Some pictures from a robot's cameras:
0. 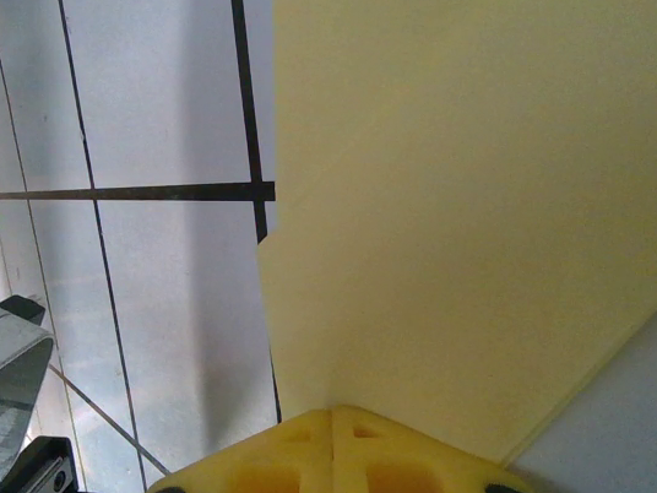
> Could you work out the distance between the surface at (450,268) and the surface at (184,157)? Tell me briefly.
My estimate is 3.0 inches.
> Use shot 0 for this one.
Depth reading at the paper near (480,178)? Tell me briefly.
2.5 inches or so.
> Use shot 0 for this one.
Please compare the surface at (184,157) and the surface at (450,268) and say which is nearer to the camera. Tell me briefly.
The surface at (450,268) is closer.
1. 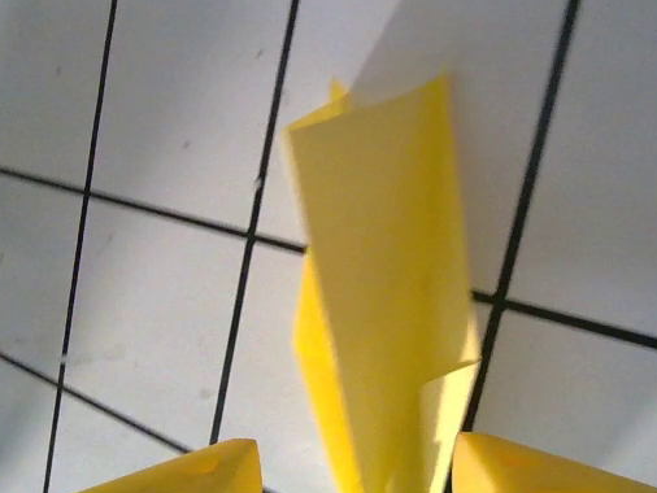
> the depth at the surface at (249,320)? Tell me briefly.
About 8.2 inches.
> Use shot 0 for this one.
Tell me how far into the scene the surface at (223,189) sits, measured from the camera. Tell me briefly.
Around 4.3 inches.
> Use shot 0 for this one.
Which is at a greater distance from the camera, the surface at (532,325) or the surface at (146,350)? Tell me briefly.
The surface at (146,350) is further.
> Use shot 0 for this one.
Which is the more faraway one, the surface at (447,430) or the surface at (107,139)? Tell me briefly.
The surface at (107,139) lies farther out.
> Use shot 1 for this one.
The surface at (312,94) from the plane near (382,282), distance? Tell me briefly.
Roughly 3.5 inches in a straight line.
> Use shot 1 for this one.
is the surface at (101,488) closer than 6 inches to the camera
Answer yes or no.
yes
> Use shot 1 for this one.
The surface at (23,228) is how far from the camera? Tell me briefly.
Approximately 10.9 inches.
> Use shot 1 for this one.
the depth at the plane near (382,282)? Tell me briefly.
That's 5.6 inches.
